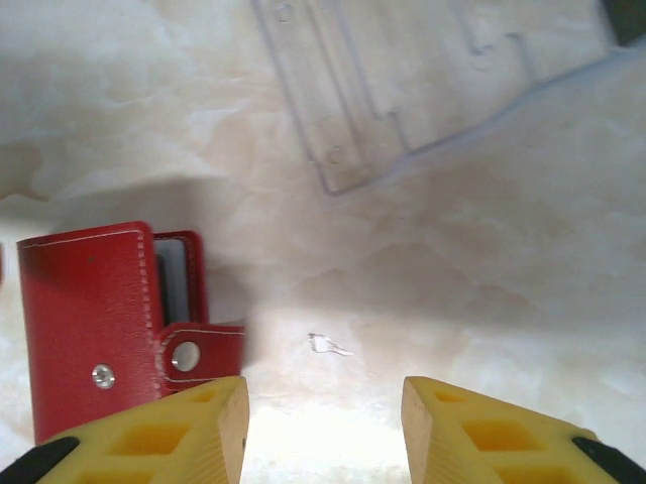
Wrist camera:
Give the depth of the silver snap located at 185,356 relative to the camera.
A: 0.130 meters
B: 0.087 meters
Answer: A
depth of the spot at pixel 302,345
A: 0.160 meters
B: 0.330 meters
Answer: A
how far apart the spot at pixel 302,345 and the spot at pixel 408,47
A: 0.071 meters
B: 0.125 meters
Answer: B
